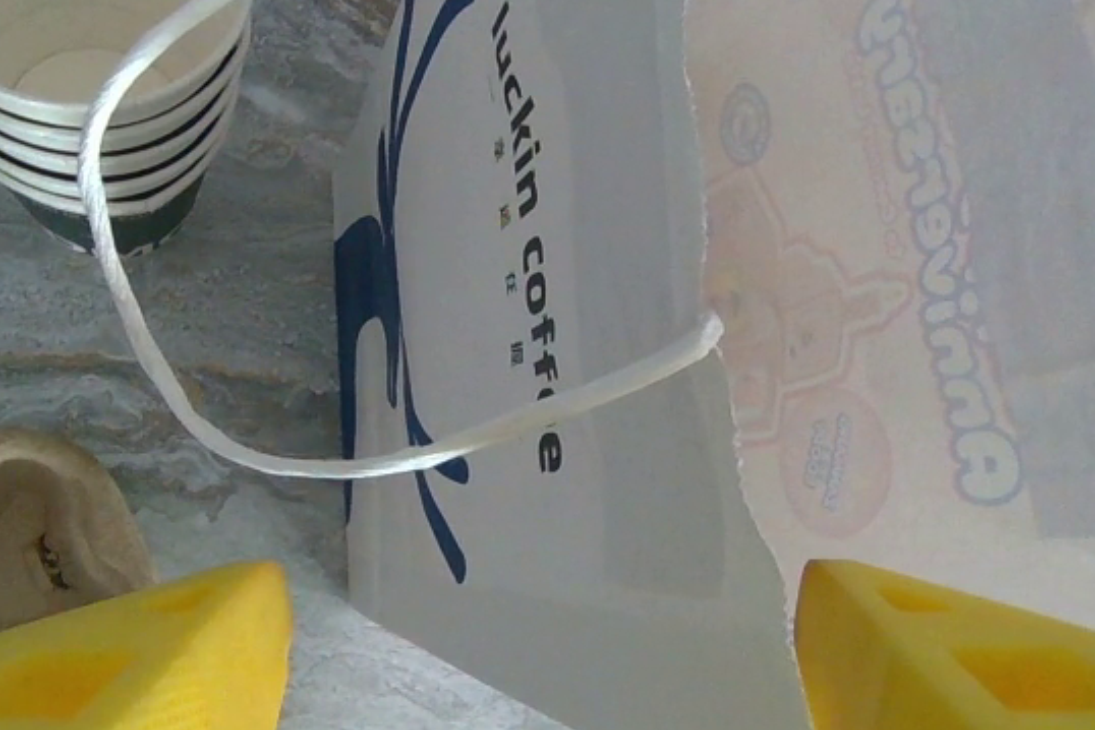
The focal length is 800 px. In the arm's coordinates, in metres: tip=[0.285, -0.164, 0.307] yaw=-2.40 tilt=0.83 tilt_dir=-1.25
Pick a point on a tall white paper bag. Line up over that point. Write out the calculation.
Tall white paper bag: pixel (562, 224)
Going straight down, the gripper lands at: (272, 564)
Gap right in the image ~ 0.025 m
Gap up in the image ~ 0.070 m
Image right, in the arm's axes = (cos(yaw), sin(yaw)) = (cos(-2.40), sin(-2.40)) = (-0.737, -0.675)
Image up, in the arm's axes = (-sin(yaw), cos(yaw)) = (0.675, -0.737)
Move = gap right * image right + gap up * image up = 0.025 * (-0.737, -0.675) + 0.070 * (0.675, -0.737) = (0.029, -0.068) m
New position = tip + move = (0.285, -0.164) + (0.029, -0.068) = (0.314, -0.232) m
Length of the move = sqrt(0.029**2 + (-0.068)**2) = 0.074 m
Lined up before the move (within 0.02 m)? 0.074 >= 0.02, so no
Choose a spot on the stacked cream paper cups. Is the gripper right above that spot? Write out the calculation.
Stacked cream paper cups: pixel (66, 3)
Going straight down, the gripper lands at: (272, 564)
Gap right in the image ~ -0.096 m
Gap up in the image ~ 0.183 m
Image right, in the arm's axes = (cos(yaw), sin(yaw)) = (cos(-2.40), sin(-2.40)) = (-0.737, -0.675)
Image up, in the arm's axes = (-sin(yaw), cos(yaw)) = (0.675, -0.737)
Move = gap right * image right + gap up * image up = -0.096 * (-0.737, -0.675) + 0.183 * (0.675, -0.737) = (0.194, -0.070) m
New position = tip + move = (0.285, -0.164) + (0.194, -0.070) = (0.479, -0.234) m
Length of the move = sqrt(0.194**2 + (-0.070)**2) = 0.206 m
Lined up (within 0.02 m)? 0.206 >= 0.02, so no
